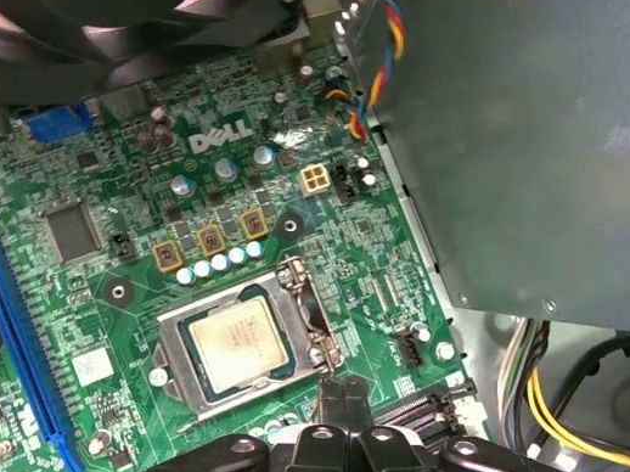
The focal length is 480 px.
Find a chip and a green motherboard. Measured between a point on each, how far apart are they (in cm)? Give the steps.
Chip: at (69, 223), depth ≈ 19.3 cm
Green motherboard: at (99, 234), depth ≈ 19.5 cm
Difference across the image ≈ 1.2 cm
Depth difference = 19.5 − 19.3 = 0.2 cm
Total distance = √(difference across the image² + depth difference²) = √(1.2² + 0.2²) = 1.2 cm
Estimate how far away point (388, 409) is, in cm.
20.7
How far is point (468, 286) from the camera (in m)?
0.20
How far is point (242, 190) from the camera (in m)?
0.20
